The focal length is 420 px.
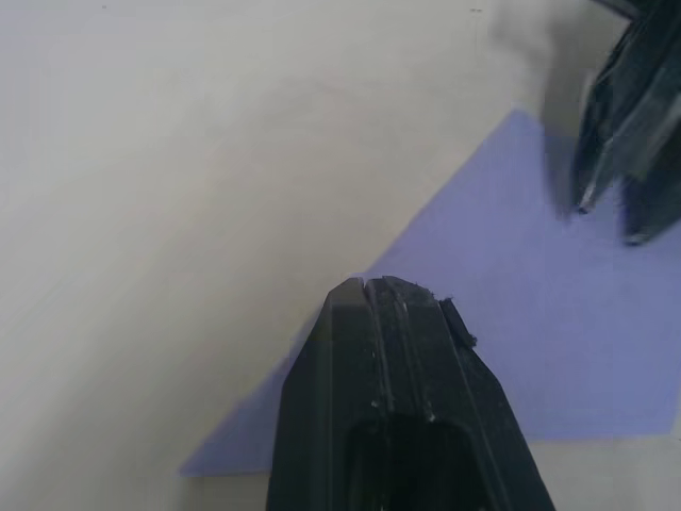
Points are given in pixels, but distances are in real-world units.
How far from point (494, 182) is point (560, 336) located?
0.050 metres

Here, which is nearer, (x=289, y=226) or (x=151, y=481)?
(x=151, y=481)

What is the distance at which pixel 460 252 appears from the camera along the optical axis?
0.361ft

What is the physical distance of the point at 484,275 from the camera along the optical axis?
4.13 inches

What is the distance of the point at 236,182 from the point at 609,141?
0.105m

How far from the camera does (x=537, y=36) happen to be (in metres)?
0.172

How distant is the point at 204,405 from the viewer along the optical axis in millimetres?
88

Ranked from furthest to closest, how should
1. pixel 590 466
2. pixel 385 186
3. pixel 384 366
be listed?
pixel 385 186, pixel 590 466, pixel 384 366

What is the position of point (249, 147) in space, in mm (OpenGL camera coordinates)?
(-28, 33, -130)

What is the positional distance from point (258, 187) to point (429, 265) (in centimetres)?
5.3

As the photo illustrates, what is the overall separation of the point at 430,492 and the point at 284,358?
1.81 inches

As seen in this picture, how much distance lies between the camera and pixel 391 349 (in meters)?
0.064

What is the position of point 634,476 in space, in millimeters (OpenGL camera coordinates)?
(64, -48, -90)

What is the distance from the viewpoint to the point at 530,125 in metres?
0.141

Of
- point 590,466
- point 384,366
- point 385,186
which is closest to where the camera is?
point 384,366

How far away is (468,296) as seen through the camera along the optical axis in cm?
10.2

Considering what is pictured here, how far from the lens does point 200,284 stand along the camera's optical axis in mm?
104

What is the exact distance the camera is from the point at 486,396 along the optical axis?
61 millimetres

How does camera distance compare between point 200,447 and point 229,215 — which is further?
point 229,215

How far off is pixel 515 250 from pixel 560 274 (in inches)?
0.49

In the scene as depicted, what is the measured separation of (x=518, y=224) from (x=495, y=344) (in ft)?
0.120

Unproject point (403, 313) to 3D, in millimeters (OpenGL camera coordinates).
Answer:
(11, -10, -71)

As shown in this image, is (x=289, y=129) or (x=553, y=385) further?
(x=289, y=129)
